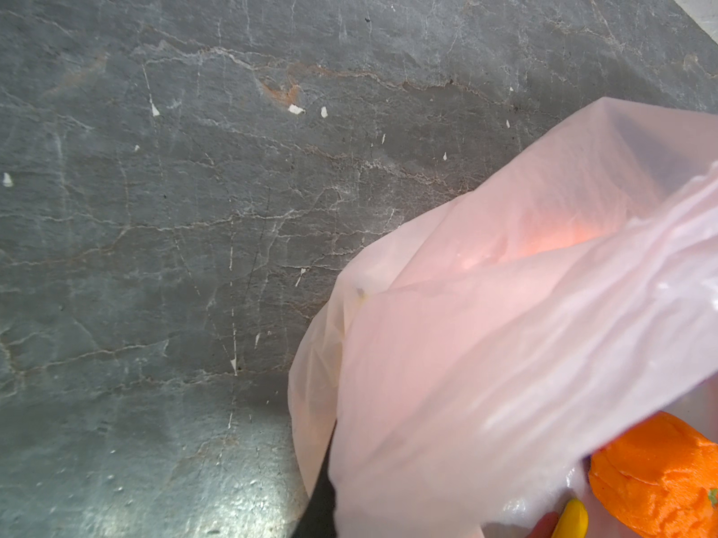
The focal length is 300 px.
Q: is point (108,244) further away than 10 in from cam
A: No.
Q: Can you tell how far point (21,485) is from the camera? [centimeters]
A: Around 10.2 cm.
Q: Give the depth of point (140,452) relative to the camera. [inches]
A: Close to 4.5 in.
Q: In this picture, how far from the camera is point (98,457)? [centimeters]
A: Point (98,457) sits about 11.0 cm away.
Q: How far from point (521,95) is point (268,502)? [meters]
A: Roughly 0.257 m in a straight line.
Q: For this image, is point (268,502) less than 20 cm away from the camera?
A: Yes.
